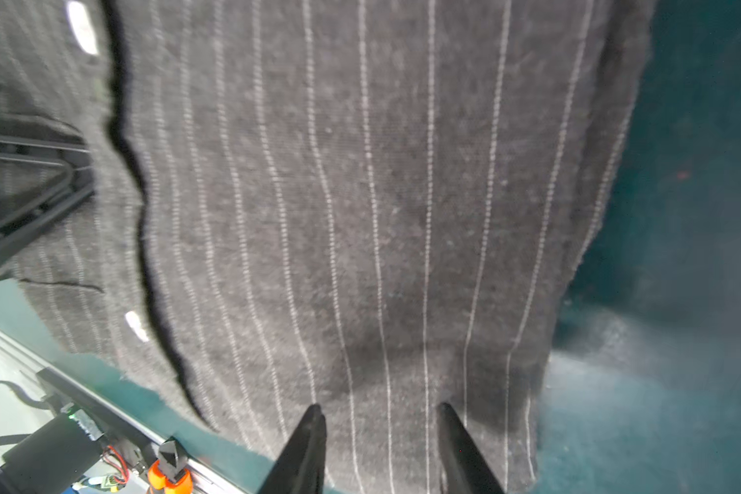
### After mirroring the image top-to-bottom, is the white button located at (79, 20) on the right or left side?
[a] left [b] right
[a] left

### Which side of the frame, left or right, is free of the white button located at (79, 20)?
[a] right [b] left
[a] right

